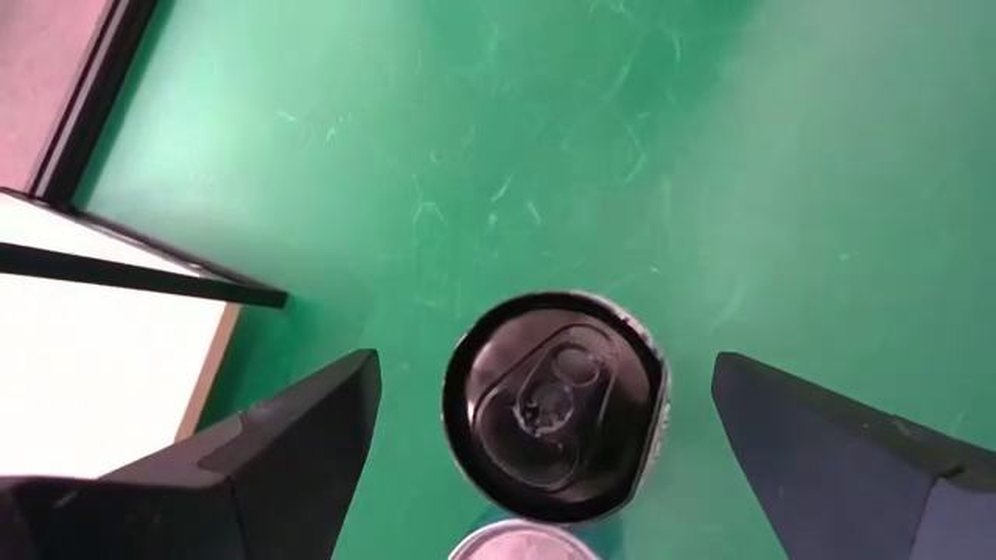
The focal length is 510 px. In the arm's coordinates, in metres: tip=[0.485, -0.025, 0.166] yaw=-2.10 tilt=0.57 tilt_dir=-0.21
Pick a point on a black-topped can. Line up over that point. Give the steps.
Black-topped can: pixel (557, 375)
Going straight down, the gripper lands at: (551, 373)
Offset right in the image ≈ 0.001 m
Offset up in the image ≈ 0.000 m
Image right, in the arm's axes = (cos(yaw), sin(yaw)) = (cos(-2.10), sin(-2.10)) = (-0.505, -0.863)
Image up, in the arm's axes = (-sin(yaw), cos(yaw)) = (0.863, -0.505)
Move = offset right · image right + offset up · image up = 0.001 · (-0.505, -0.863) + 0.000 · (0.863, -0.505) = (-0.001, -0.001) m
New position = tip + move = (0.485, -0.025) + (-0.001, -0.001) = (0.484, -0.026) m
Length of the move = √((-0.001)² + (-0.001)²) = 0.001 m
Lined up already (within 0.02 m)? 0.001 < 0.02, so yes
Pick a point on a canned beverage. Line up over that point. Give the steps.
Canned beverage: pixel (514, 539)
Going straight down, the gripper lands at: (551, 373)
Offset right in the image ≈ -0.014 m
Offset up in the image ≈ -0.045 m
Image right, in the arm's axes = (cos(yaw), sin(yaw)) = (cos(-2.10), sin(-2.10)) = (-0.505, -0.863)
Image up, in the arm's axes = (-sin(yaw), cos(yaw)) = (0.863, -0.505)
Move = offset right · image right + offset up · image up = -0.014 · (-0.505, -0.863) + (-0.045) · (0.863, -0.505) = (-0.032, 0.035) m
New position = tip + move = (0.485, -0.025) + (-0.032, 0.035) = (0.453, 0.010) m
Length of the move = √((-0.032)² + 0.035²) = 0.047 m
Lined up already (within 0.02 m)? 0.047 ≥ 0.02, so no
